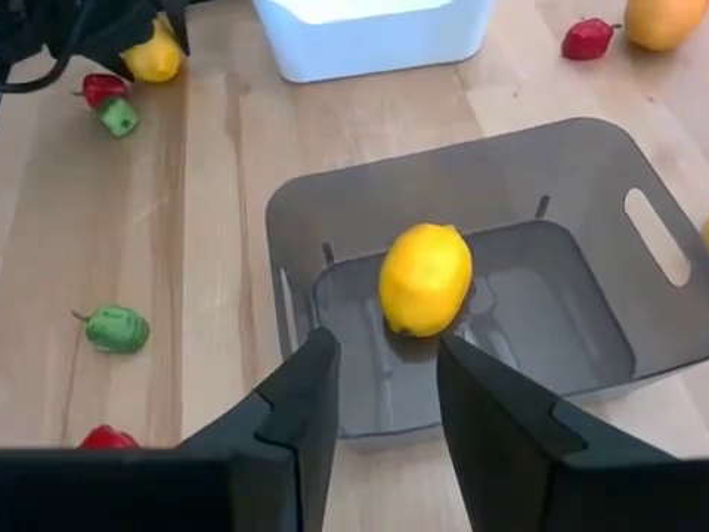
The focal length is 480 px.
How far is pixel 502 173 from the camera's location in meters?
0.278

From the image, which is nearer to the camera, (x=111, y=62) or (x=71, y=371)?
(x=71, y=371)

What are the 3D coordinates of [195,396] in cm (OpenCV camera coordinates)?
(-9.6, 7.9, 28.5)

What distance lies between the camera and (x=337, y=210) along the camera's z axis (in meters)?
0.280

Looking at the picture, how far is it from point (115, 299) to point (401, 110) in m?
0.262

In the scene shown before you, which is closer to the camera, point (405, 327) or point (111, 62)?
point (405, 327)

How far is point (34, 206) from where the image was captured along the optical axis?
14.99 inches

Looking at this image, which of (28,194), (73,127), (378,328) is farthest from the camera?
(73,127)

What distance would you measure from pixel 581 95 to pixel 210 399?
35.7 cm

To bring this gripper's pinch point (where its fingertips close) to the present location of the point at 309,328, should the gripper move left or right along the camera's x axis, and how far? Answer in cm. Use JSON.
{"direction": "left", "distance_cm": 3.7}

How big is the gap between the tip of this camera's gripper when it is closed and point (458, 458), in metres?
0.028

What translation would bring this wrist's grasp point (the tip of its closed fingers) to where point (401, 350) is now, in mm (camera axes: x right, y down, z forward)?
(18, 32, 176)

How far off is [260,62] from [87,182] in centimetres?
18.8

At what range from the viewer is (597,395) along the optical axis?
0.794 feet

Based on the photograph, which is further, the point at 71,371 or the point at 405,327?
the point at 71,371

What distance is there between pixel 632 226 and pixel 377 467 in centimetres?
18.8

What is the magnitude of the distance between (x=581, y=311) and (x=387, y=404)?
129mm

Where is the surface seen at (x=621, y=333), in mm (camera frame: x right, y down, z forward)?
(155, 39, 277)

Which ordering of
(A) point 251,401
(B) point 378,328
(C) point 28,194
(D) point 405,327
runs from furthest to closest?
(C) point 28,194 > (B) point 378,328 > (D) point 405,327 > (A) point 251,401

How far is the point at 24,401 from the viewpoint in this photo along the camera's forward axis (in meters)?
0.295

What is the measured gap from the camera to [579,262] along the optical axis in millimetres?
300

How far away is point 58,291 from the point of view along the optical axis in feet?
1.098

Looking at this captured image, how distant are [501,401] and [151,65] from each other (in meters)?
0.434

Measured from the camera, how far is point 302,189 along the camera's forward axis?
262mm

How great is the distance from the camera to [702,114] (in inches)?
14.04

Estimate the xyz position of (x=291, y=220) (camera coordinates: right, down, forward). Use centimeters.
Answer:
(-3.6, -2.6, 27.4)

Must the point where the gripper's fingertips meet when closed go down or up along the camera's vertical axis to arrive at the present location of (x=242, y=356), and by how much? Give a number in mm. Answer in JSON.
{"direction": "down", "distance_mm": 38}
